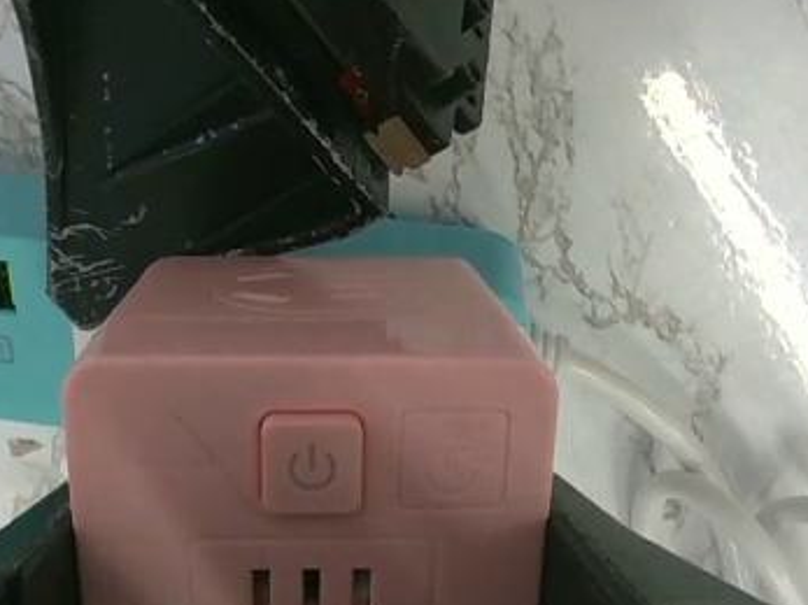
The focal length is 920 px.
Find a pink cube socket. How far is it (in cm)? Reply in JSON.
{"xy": [308, 501], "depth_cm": 10.5}
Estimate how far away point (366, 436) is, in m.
0.104
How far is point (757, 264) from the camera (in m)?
0.219
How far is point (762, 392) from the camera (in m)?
0.228
